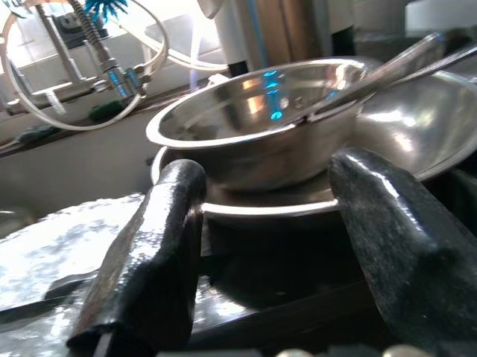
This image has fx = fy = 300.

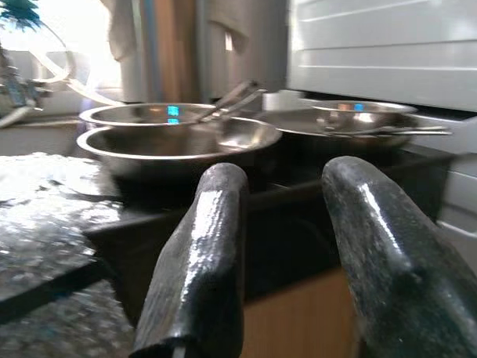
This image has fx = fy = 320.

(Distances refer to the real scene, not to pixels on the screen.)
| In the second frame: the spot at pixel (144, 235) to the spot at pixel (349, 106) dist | 320 millimeters |
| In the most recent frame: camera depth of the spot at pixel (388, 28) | 451 millimeters |
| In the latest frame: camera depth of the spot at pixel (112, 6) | 501 millimeters |
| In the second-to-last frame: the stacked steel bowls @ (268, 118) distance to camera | 218 millimeters |
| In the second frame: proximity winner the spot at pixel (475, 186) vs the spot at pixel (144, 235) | the spot at pixel (144, 235) |
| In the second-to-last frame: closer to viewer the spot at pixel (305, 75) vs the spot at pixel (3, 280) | the spot at pixel (3, 280) |
